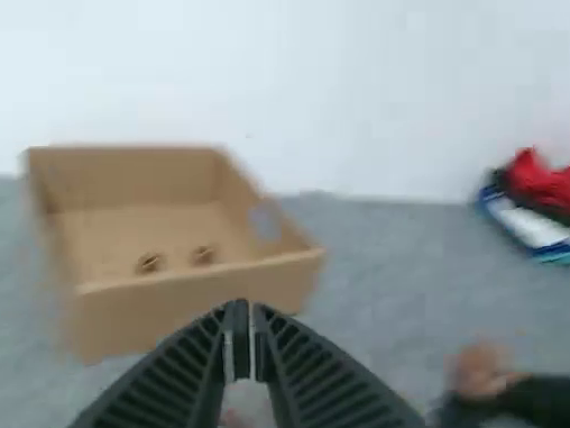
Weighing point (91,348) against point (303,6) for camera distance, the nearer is point (91,348).
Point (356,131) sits 0.627 meters from the camera.
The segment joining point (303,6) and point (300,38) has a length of 0.031 meters.
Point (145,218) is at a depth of 0.490 meters.
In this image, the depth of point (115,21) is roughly 0.459 meters.
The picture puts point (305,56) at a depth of 0.548 meters.
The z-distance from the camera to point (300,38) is 0.535 meters.
